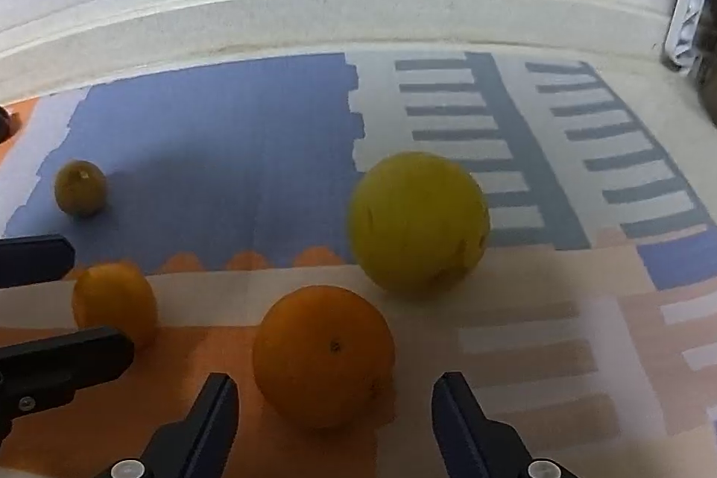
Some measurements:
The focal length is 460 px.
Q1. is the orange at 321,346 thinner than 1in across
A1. nope

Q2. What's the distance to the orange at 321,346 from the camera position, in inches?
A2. 4.6in

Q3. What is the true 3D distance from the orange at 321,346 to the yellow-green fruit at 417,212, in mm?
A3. 49mm

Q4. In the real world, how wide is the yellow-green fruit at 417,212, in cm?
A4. 4.6cm

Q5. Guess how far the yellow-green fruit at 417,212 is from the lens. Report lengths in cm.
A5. 13.5cm

